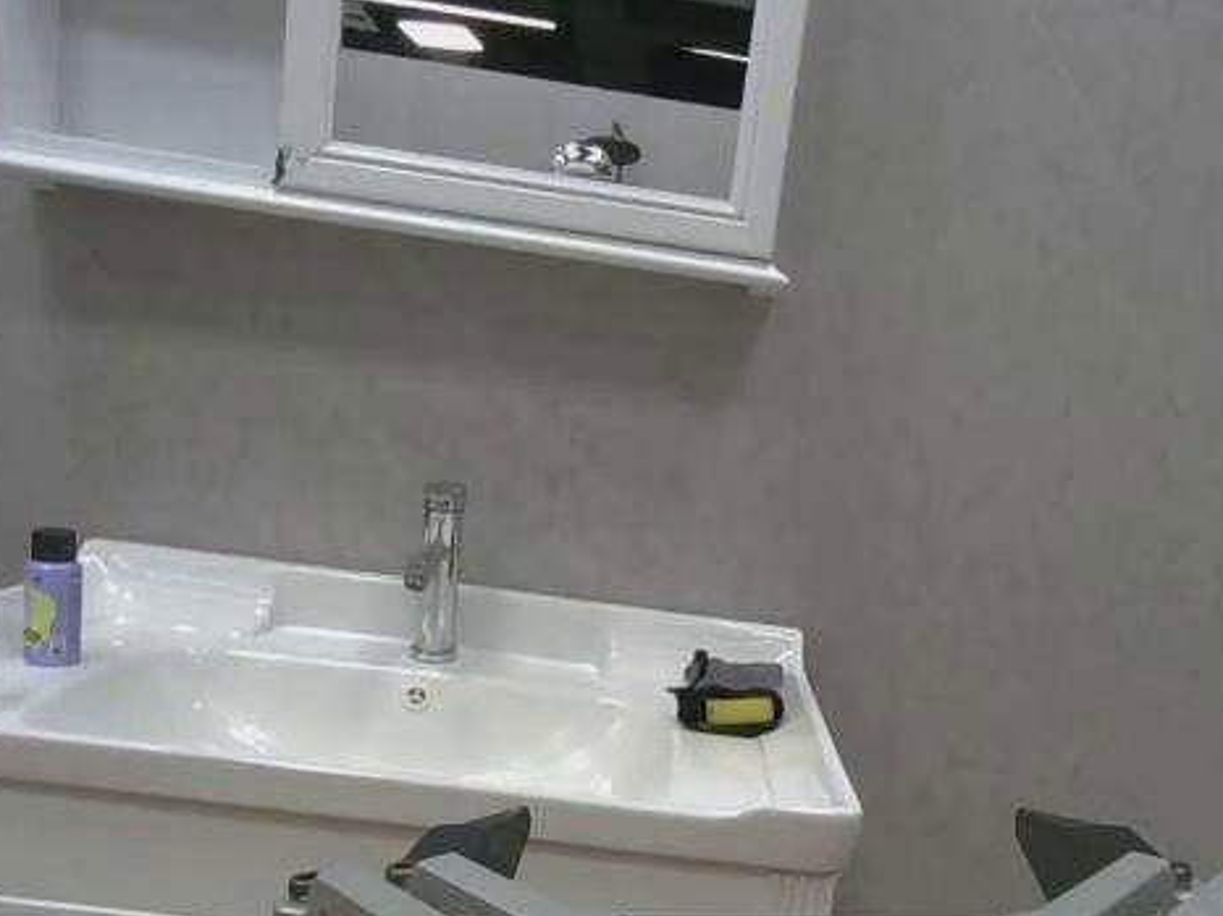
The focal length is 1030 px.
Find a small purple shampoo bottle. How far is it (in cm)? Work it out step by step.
Location: (53, 599)
Edges: (53, 528), (53, 665)
Span in the image = 665 - 528 = 137 px
Physical span ≈ 12.7 cm
Distance = focal length · physical span / span in the image = 1030 · 12.7 / 137 = 95.5 cm
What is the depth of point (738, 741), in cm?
100.0
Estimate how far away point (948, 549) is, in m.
1.192
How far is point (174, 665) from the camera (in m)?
1.011
